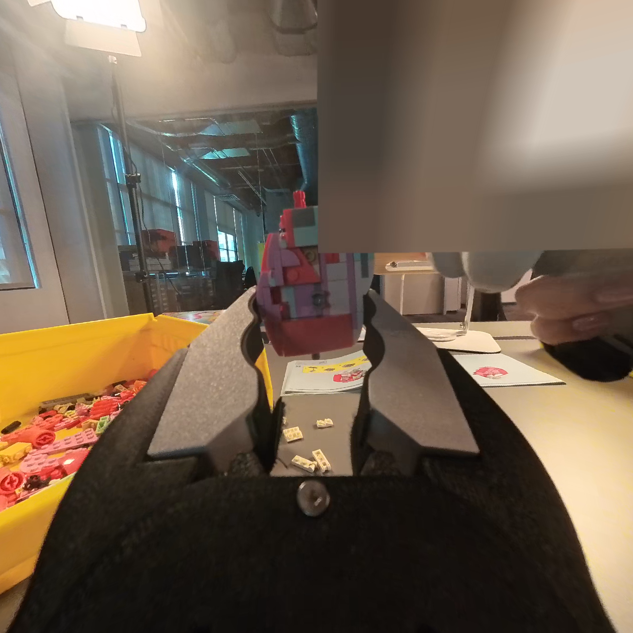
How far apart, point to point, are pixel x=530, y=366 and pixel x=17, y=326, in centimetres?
Around 372.8 centimetres, point to point.
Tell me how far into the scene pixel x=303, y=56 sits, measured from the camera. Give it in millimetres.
It's about 2501 millimetres away.
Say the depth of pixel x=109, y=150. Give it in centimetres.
371.9 centimetres or so.
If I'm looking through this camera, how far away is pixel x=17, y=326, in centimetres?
246.5 centimetres or so.
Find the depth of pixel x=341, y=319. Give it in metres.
Pixel x=341, y=319 sits about 0.125 metres away.
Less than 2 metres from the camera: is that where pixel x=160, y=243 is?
No.
